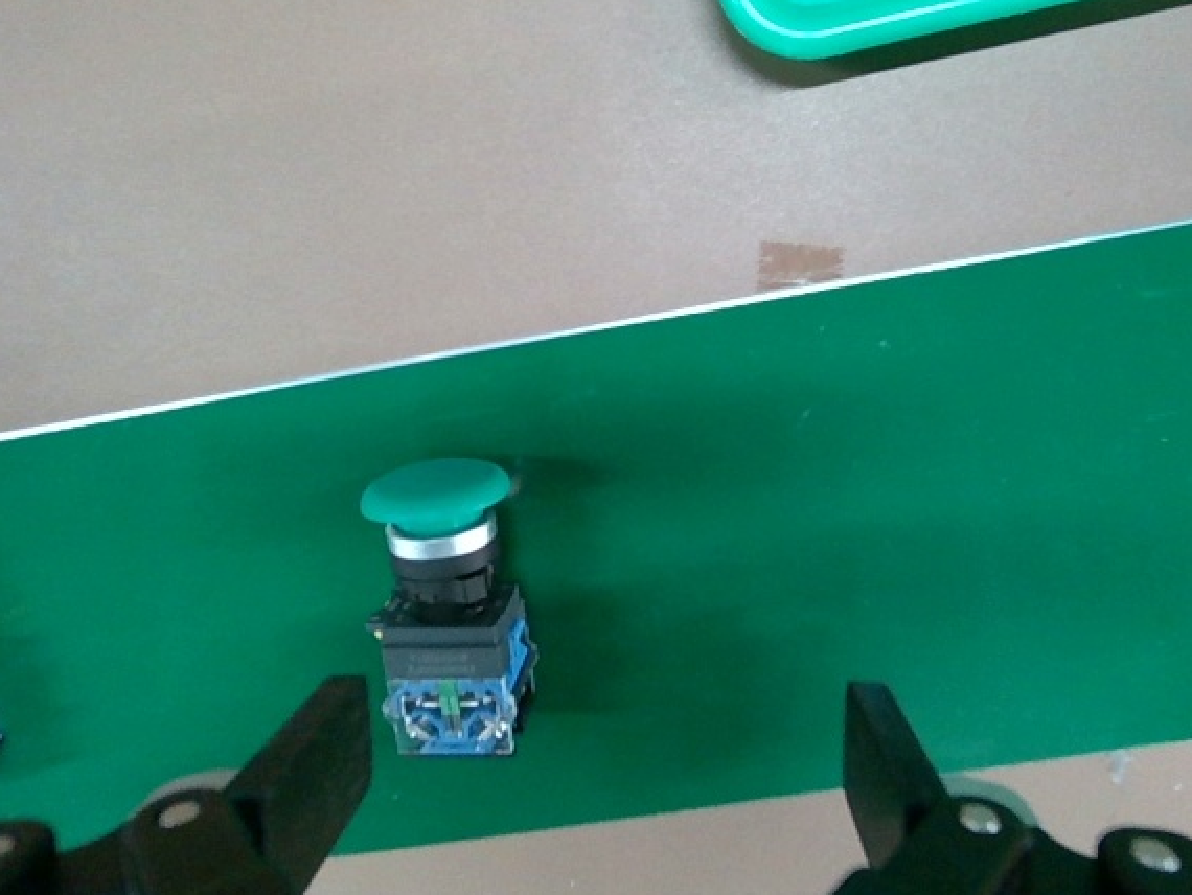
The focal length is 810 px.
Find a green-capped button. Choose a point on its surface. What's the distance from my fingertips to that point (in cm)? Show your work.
Where the fingertips would meet: at (615, 703), depth ~ 16.4 cm
Green-capped button: at (438, 498), depth ~ 21.5 cm
Ahead = object depth - fingertip depth = 21.5 - 16.4 = 5.1 cm
Right of the fingertips ~ -5.1 cm
Down from the fingertips ~ -3.6 cm
Distance = sqrt(ahead**2 + right**2 + down**2) = sqrt(5.1**2 + (-5.1)**2 + (-3.6)**2) = 8.1 cm
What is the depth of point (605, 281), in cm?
29.1
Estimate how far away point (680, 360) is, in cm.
22.3
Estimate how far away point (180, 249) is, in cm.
29.6
